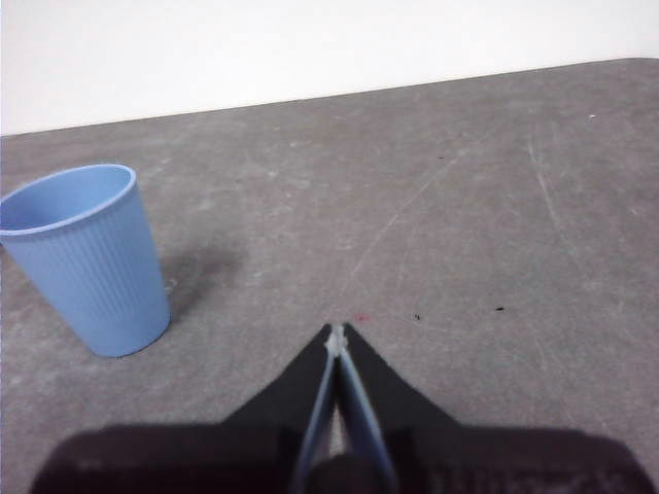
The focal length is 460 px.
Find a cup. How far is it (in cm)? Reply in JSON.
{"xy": [74, 226], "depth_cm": 24.7}
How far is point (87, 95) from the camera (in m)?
0.727
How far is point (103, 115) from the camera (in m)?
0.745
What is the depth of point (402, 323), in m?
0.297
